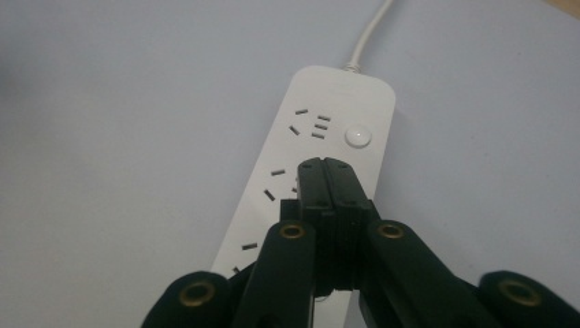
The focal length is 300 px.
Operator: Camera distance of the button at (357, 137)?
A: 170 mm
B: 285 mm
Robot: A: 170 mm
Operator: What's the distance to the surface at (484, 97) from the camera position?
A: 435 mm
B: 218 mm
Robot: B: 218 mm
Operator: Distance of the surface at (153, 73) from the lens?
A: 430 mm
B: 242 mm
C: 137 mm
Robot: B: 242 mm
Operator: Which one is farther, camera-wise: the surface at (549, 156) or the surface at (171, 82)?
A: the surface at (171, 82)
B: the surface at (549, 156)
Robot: A: the surface at (171, 82)
